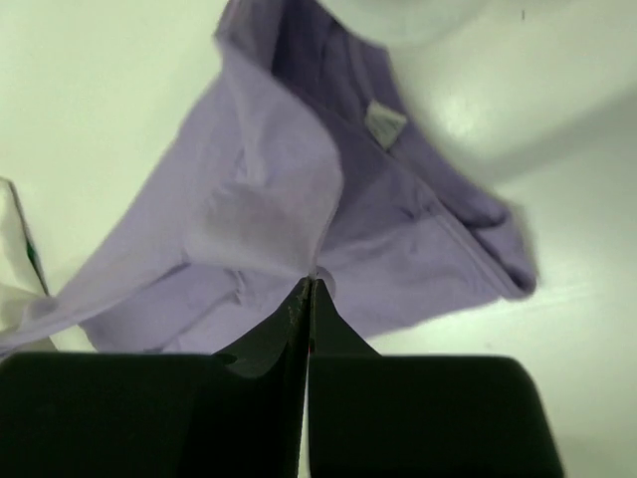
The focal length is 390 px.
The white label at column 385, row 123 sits 254 mm from the camera.
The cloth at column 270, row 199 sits 315 mm from the camera.
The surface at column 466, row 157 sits 238 mm from the camera.
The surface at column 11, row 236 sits 617 mm from the camera.
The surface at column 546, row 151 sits 215 mm from the camera.
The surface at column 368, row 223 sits 282 mm from the camera.
